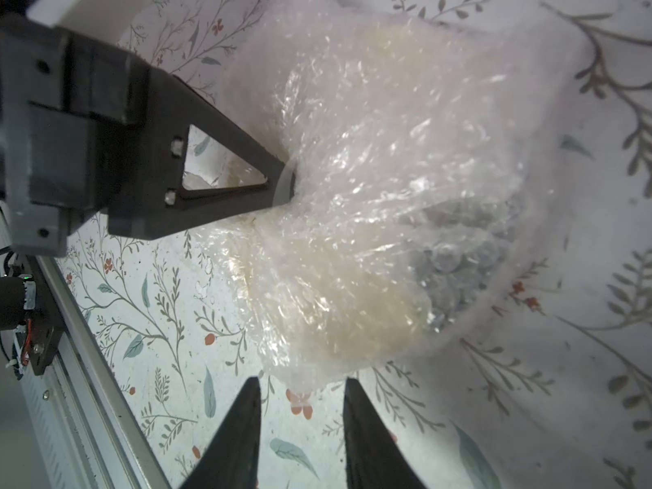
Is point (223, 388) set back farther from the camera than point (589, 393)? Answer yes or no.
yes
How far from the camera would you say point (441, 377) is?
12.6 cm
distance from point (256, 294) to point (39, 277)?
38.5 cm
